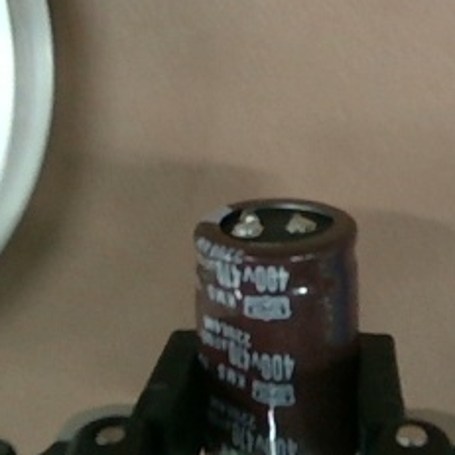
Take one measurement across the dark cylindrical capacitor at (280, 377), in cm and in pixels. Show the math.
True size ≈ 2.6 cm
Endpoints: (209, 379), (354, 375)
Size in pixels = √((354 − 209)² + (379 − 375)²) = 145 px
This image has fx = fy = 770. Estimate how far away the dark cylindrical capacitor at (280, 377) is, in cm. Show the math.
Depth = focal length × true size ÷ size in pixels = 770 × 2.6 ÷ 145 = 13.8 cm
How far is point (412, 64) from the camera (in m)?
0.182
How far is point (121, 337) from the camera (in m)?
0.194
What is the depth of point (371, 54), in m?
0.182
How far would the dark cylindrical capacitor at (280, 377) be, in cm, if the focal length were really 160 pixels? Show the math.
Depth = focal length × true size ÷ size in pixels = 160 × 2.6 ÷ 145 = 2.9 cm
